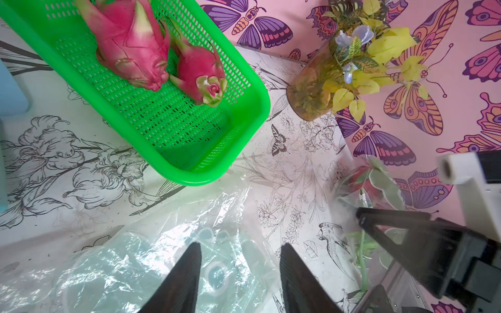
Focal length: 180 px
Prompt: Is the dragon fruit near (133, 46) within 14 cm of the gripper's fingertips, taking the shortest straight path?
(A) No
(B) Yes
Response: A

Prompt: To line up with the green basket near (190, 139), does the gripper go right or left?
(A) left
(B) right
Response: A

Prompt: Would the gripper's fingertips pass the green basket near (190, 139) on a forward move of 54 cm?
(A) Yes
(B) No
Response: A

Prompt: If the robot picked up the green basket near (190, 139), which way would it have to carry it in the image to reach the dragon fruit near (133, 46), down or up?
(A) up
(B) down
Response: A

